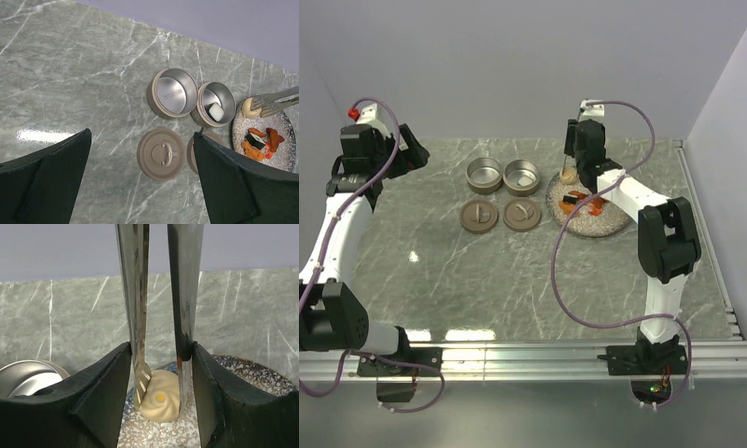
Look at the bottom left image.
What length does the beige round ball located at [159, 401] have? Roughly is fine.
That's around 6cm.

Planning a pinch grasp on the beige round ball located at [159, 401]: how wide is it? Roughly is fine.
It's about 4cm across.

